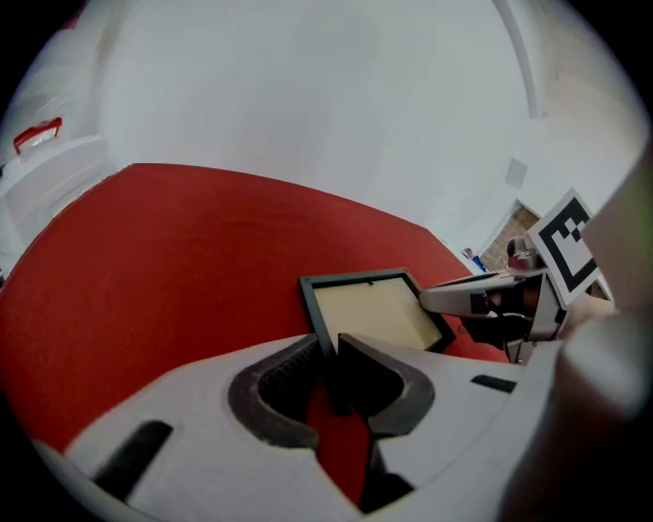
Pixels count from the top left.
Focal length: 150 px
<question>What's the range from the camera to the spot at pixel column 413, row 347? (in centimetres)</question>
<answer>13.4 centimetres or so.</answer>
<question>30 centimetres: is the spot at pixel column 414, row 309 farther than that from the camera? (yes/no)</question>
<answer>No.</answer>
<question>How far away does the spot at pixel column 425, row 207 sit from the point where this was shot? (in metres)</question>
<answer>Somewhere near 0.651 metres.</answer>
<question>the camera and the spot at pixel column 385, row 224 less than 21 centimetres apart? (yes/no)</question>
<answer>No.</answer>
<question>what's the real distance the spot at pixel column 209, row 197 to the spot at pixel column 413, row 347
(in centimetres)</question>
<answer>roughly 34.6 centimetres</answer>
